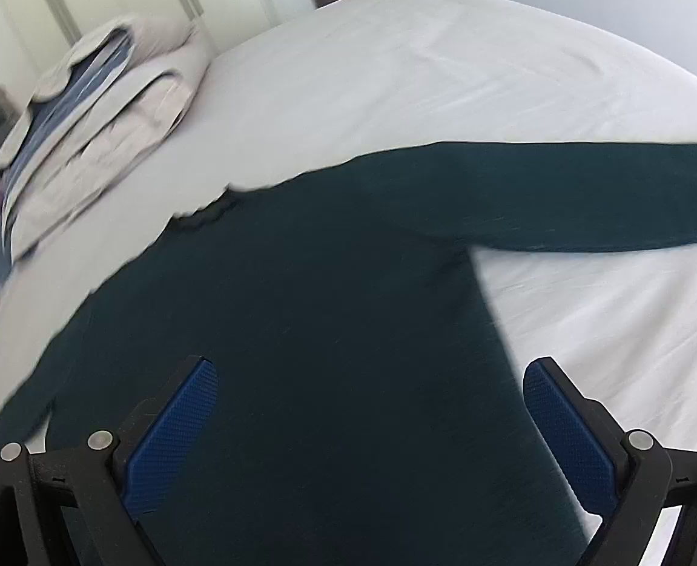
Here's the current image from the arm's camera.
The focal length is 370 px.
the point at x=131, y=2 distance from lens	1.499m.
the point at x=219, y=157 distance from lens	0.629m.
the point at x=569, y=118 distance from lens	0.365m.
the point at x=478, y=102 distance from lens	0.449m.
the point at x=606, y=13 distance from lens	0.863m.
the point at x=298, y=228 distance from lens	0.412m.
